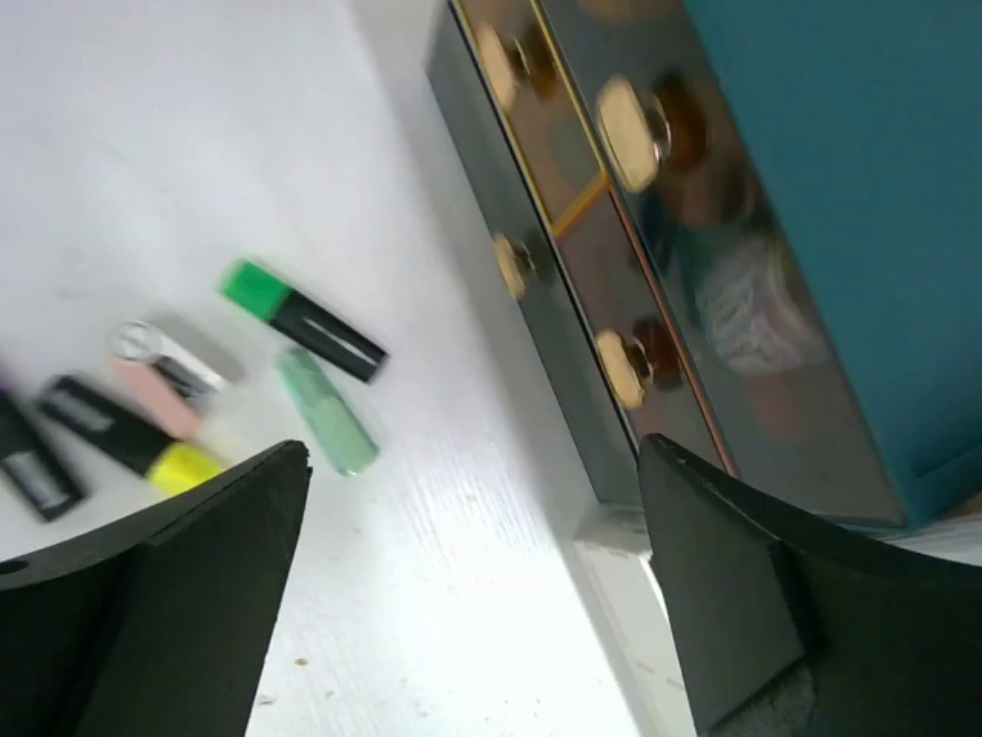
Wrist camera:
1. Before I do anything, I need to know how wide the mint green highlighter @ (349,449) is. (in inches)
Approximately 0.9 in.
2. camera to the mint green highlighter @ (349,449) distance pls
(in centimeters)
Maybe 35.9 cm.
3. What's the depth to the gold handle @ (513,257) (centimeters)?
It's 36.4 cm away.
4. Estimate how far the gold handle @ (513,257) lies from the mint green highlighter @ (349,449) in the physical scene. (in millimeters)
Estimated: 150 mm.
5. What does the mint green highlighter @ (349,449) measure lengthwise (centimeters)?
I'd say 8.4 cm.
